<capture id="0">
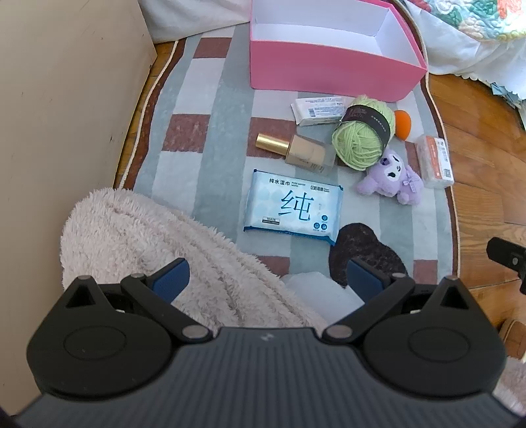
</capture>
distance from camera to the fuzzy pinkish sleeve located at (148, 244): 17 cm
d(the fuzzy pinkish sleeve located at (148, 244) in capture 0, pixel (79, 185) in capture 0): 18 cm
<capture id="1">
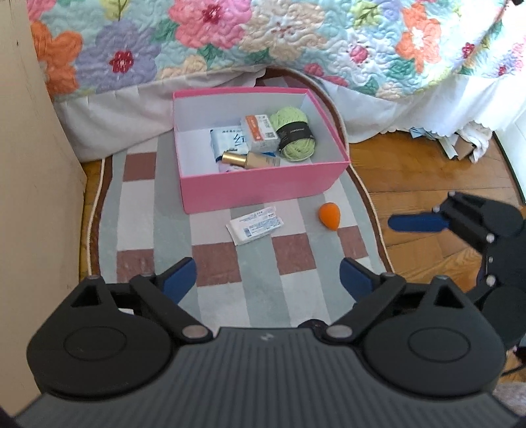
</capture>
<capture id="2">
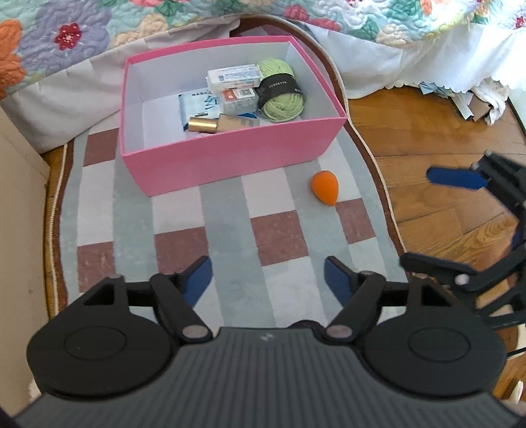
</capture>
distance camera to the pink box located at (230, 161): 31 cm
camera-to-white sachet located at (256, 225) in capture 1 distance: 40 cm
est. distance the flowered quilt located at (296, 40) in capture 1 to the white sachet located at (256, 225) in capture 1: 34 cm
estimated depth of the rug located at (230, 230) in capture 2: 32 cm
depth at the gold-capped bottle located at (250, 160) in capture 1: 44 cm
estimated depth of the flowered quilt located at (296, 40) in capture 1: 37 cm
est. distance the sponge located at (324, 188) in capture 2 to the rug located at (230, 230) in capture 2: 15 cm
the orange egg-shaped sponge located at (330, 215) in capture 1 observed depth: 43 cm
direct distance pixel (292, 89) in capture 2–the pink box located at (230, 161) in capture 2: 16 cm
